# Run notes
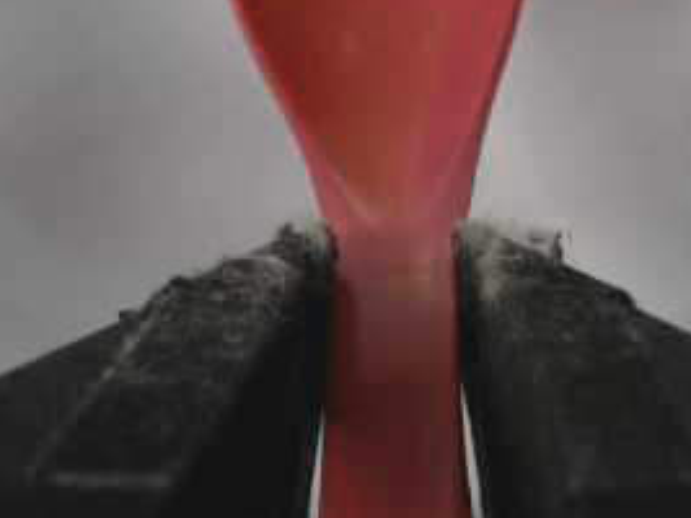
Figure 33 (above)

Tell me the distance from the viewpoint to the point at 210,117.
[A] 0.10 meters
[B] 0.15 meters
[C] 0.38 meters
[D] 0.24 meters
D
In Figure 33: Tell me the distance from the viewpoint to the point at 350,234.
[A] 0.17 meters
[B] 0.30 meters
A
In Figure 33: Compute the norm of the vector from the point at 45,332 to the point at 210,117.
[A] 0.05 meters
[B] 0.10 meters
A
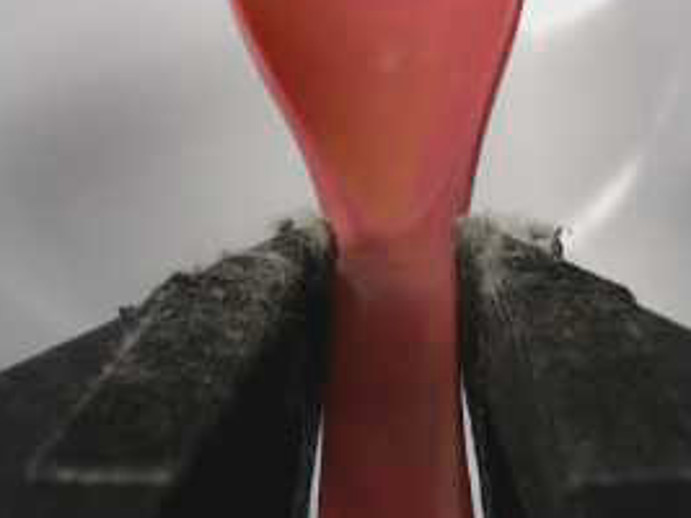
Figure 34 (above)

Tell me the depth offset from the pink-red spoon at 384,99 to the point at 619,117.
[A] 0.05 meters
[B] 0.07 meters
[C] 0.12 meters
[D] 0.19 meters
B
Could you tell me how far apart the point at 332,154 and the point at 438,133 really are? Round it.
0.01 meters
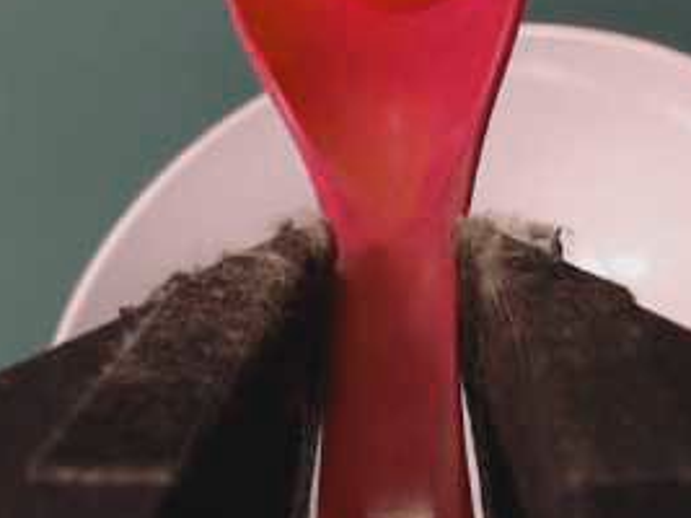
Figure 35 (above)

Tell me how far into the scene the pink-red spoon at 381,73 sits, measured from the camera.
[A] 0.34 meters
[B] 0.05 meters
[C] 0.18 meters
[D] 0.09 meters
C
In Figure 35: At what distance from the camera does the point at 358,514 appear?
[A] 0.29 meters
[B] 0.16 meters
B
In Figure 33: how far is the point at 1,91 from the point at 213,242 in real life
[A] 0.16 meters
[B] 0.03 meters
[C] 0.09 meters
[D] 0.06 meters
B
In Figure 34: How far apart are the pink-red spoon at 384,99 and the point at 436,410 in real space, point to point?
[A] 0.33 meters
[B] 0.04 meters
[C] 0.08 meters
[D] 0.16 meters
B
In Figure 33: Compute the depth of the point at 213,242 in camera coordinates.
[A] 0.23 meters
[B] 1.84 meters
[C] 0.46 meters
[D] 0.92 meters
A
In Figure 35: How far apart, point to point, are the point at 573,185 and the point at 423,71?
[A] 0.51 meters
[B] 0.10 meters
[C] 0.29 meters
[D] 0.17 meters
D
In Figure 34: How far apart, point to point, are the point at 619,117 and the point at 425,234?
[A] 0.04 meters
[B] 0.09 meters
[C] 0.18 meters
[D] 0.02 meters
B
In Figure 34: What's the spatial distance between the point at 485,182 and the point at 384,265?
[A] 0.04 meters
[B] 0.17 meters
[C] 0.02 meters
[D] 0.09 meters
D
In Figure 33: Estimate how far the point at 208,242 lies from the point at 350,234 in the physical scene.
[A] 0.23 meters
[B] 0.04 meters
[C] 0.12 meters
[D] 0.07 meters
D
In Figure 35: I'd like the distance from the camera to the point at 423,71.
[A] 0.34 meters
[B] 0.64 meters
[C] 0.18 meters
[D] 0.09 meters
C
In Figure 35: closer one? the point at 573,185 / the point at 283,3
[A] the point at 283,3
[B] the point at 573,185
A
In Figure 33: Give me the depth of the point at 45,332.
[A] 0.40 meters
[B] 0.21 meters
B
